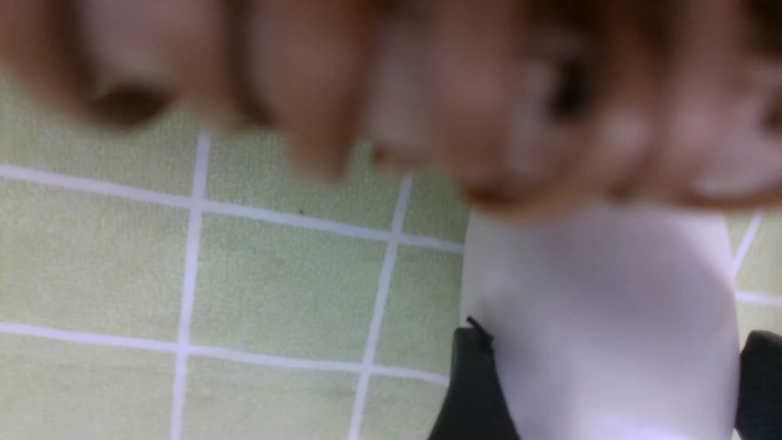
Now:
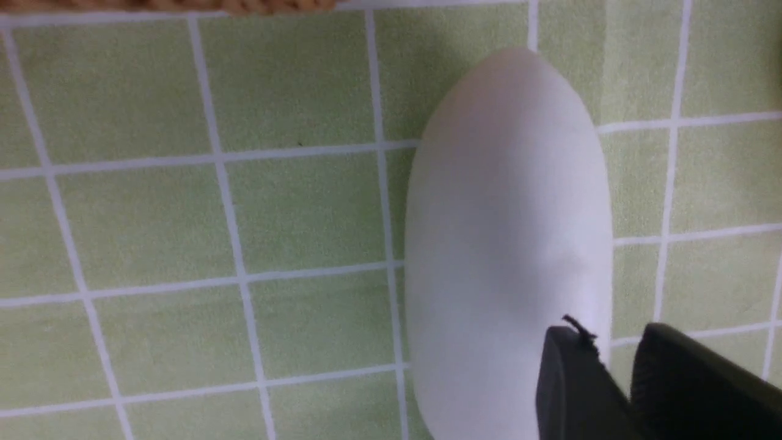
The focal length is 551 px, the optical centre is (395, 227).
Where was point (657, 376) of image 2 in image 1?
on the gripper
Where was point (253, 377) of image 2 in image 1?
out of view
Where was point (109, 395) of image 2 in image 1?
out of view
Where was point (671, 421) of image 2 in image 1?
on the gripper
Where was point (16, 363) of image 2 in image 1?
out of view
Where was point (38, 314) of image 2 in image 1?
out of view
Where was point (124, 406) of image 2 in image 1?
out of view
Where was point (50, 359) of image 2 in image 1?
out of view
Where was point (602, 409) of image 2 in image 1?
on the gripper
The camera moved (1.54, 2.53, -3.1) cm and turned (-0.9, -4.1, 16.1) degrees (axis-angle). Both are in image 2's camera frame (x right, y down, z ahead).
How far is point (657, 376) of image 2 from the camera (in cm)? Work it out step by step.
Same point in image 1: it moves with the camera, so can't triangulate
Depth ≈ 10.6 cm
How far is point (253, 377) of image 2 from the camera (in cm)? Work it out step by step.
Same point in image 1: out of view, so can't triangulate
Depth ≈ 19.0 cm
